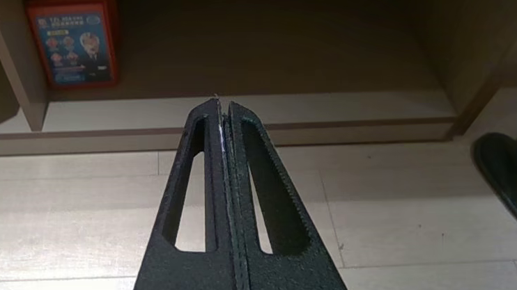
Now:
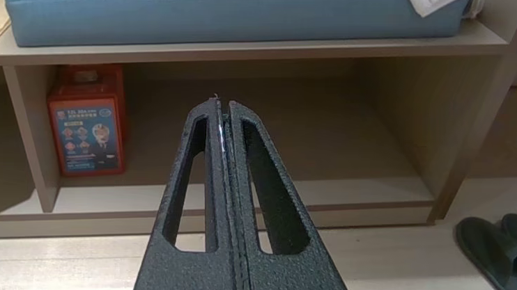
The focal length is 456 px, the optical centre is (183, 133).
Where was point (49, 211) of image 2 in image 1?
[38, 129]
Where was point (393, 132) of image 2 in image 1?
[418, 36]
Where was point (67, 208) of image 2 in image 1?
[58, 127]
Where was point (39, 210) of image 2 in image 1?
[27, 129]
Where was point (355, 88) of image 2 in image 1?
out of view
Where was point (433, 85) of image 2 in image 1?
out of view
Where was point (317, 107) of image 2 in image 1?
[334, 5]
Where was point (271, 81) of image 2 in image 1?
out of view
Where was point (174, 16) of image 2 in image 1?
out of view
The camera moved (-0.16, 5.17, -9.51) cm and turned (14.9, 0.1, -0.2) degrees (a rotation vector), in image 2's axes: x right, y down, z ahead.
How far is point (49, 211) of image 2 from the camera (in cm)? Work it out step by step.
In image 1: (38, 129)
Lens distortion: small
Without the rotation = (38, 129) rotated by (-14.9, -0.1, 0.2) degrees = (32, 250)
Parallax in y = 250 − 211 = 39 px
Pixels from centre = 250 − 133 = 117 px
Depth = (focal length × move down − pixels from centre × move ahead) ÷ parallax = (456 × 5.17 − 117 × (-9.51)) ÷ 39 = (2357.52 − (-1112.67)) ÷ 39 = 3470.19 ÷ 39 = 89.0 cm
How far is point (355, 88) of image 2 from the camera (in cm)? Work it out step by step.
In image 1: out of view, so can't triangulate
Depth ≈ 123.5 cm
